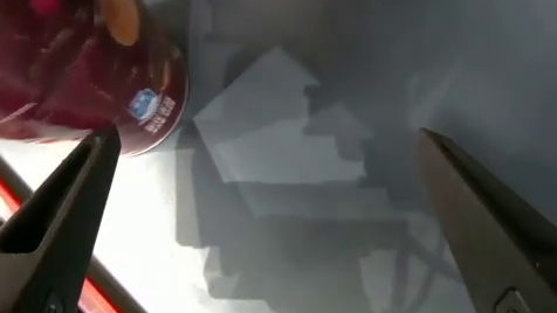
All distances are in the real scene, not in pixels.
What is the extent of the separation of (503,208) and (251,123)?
0.118m

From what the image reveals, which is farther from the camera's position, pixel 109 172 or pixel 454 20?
pixel 454 20

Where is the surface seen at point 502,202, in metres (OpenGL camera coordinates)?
(0.050, -0.010, -0.091)

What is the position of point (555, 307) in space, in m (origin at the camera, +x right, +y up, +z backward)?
(0.047, -0.026, -0.070)

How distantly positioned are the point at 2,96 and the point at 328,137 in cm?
14.1

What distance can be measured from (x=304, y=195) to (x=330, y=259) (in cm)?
3.2

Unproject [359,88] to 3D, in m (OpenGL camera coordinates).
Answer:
(0.040, 0.034, -0.195)

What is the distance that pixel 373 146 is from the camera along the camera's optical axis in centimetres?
19.2

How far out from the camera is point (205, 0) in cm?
18.9

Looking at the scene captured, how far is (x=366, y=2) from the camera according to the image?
0.658 feet

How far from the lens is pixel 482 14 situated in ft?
0.681

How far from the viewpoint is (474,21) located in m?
0.207

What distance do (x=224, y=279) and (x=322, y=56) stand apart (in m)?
0.118

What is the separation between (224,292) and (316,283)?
1.68 inches

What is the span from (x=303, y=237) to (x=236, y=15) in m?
0.114

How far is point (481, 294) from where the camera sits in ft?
0.300

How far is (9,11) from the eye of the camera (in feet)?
0.208

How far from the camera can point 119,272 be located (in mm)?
170

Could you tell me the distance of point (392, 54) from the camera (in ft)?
0.653

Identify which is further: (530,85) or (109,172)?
(530,85)
